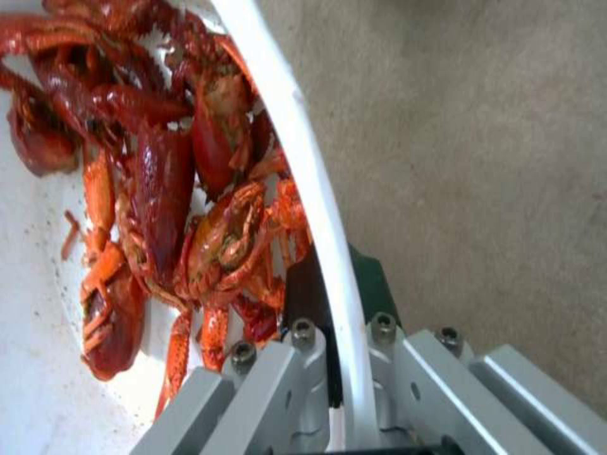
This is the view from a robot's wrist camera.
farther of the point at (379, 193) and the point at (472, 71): point at (379, 193)
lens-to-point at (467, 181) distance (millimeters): 601
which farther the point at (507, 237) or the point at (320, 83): point at (320, 83)
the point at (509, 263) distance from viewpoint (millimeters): 590
